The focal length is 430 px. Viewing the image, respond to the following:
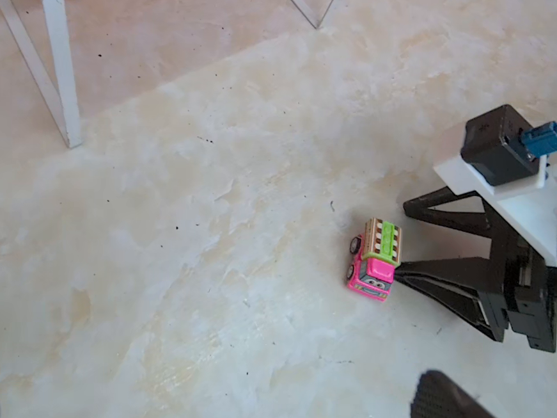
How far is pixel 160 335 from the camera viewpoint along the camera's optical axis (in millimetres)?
304

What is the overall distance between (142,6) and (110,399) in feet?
1.080

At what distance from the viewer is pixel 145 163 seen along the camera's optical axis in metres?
0.344

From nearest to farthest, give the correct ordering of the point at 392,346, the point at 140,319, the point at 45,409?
the point at 45,409
the point at 140,319
the point at 392,346

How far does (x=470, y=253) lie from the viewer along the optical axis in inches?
16.17

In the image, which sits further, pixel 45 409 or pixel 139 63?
pixel 139 63

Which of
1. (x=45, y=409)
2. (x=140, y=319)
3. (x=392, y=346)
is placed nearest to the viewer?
(x=45, y=409)

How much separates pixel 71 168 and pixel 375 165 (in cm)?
26.8

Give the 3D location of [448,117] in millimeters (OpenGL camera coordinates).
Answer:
(169, 91, -464)

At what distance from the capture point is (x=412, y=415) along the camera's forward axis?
0.365ft

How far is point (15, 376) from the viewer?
26.7 centimetres

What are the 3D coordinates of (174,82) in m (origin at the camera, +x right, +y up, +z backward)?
(-0.098, 0.110, -0.380)

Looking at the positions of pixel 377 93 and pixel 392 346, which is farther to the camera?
pixel 377 93

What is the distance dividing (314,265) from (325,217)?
0.135ft

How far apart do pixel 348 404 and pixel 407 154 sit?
0.700ft

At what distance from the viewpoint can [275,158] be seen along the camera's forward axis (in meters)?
0.384

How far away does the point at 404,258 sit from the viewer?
1.275 ft

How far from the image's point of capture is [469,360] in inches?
14.66

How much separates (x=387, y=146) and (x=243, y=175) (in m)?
0.147

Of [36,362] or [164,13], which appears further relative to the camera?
[164,13]

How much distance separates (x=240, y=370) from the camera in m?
0.315

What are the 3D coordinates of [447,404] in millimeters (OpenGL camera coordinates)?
(31, -34, -95)

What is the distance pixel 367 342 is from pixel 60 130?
0.286 m
